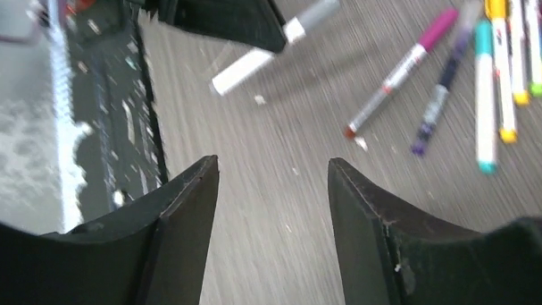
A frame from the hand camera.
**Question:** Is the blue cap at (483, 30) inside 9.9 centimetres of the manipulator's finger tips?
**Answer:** no

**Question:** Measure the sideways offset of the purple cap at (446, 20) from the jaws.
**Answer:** right: 5.7 inches

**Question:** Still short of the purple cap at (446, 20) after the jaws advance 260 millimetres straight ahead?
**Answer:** no

